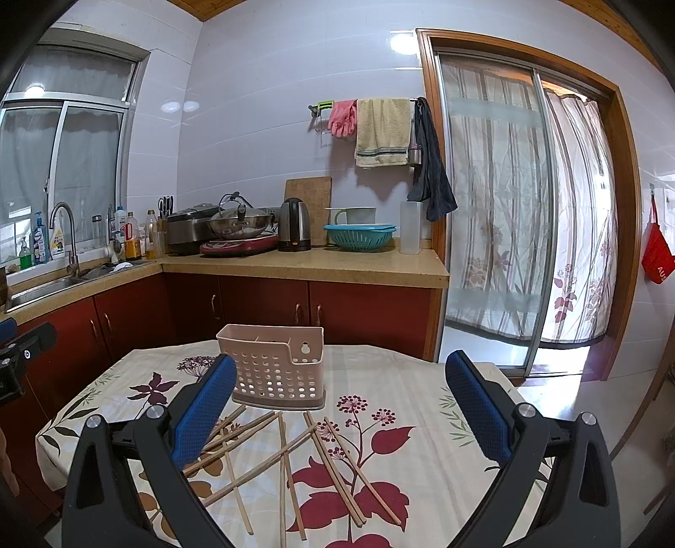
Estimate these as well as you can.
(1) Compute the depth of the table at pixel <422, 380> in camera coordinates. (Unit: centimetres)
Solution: Looks like 51.3 centimetres.
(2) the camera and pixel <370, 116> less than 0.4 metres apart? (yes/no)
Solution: No.
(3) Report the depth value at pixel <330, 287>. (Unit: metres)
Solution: Roughly 0.765 metres.
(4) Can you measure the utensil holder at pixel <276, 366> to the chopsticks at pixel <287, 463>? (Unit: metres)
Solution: Close to 0.165 metres.
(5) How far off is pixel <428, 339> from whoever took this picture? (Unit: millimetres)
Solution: It's about 746 millimetres away.
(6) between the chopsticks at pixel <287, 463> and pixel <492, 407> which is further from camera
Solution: The chopsticks at pixel <287, 463> is the farther one.
